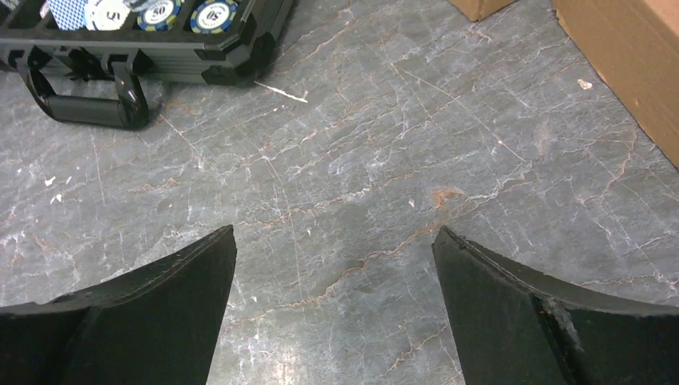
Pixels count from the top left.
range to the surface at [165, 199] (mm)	281
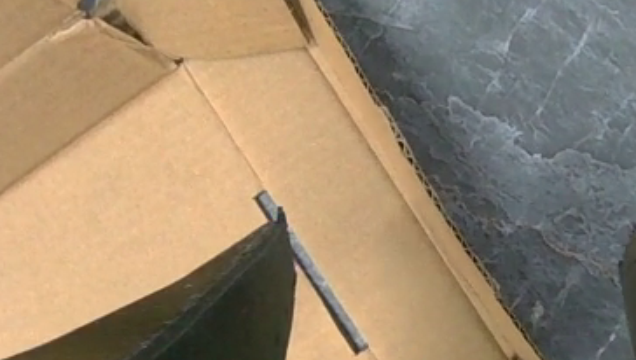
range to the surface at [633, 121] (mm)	178
